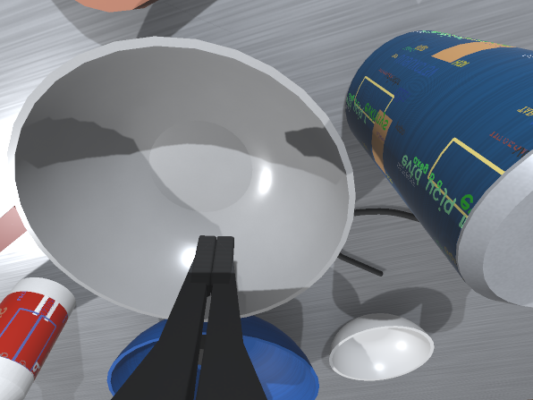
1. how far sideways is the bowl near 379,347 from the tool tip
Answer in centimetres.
15.1 cm right
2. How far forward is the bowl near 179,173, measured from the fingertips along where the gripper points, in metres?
0.067 m
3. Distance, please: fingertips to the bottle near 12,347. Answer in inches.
7.4 in
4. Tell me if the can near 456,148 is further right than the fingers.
yes
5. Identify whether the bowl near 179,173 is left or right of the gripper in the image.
left
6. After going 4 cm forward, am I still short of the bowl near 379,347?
yes
